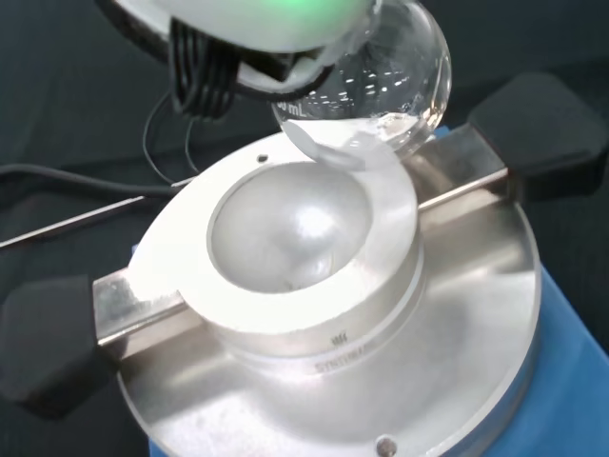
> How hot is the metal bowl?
Can't tell from the photo
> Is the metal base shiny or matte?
Shiny, with soft reflections
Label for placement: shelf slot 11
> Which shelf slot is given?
Slot 11
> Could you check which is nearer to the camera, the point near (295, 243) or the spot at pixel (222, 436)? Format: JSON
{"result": "spot at pixel (222, 436)"}
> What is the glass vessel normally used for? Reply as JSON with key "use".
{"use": "holding liquids in a lab"}
